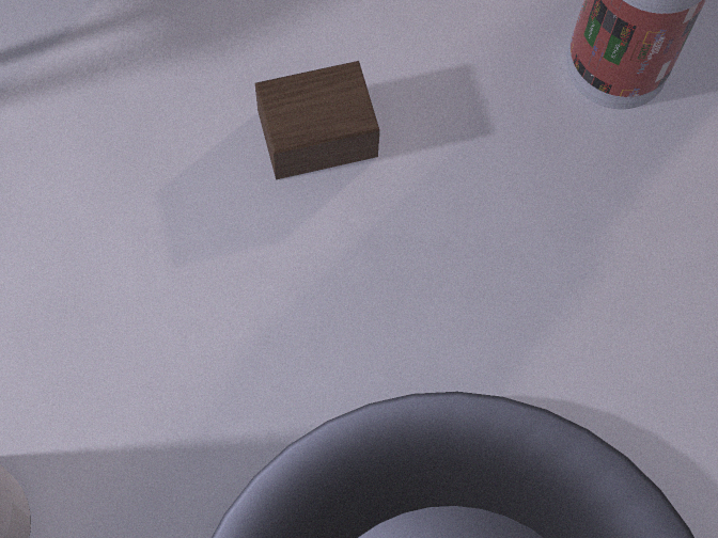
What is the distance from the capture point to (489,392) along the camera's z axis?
68.2 centimetres

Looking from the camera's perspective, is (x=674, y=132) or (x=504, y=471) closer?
(x=504, y=471)

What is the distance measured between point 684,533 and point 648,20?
10.31 inches

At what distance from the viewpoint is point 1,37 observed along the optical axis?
75.5 cm

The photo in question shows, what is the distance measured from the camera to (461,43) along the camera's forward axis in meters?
0.76

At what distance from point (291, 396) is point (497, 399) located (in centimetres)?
10.9

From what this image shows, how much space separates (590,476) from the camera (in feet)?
2.14

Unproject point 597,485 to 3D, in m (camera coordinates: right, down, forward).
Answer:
(0.122, 0.110, 0.651)

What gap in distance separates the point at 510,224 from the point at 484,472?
0.475ft

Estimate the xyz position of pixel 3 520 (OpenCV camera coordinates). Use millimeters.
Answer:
(-165, 117, 594)

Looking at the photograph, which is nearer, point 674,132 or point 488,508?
point 488,508

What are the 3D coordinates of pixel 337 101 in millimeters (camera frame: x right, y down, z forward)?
(-12, -92, 705)

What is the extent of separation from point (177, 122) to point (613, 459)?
30.9 cm

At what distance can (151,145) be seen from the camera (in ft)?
2.40

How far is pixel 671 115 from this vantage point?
2.447ft

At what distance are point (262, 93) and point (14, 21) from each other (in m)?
0.17

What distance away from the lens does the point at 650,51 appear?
68.7 centimetres

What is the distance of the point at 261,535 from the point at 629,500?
187 mm

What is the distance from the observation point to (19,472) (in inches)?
26.02

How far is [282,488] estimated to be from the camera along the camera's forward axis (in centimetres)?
64.5
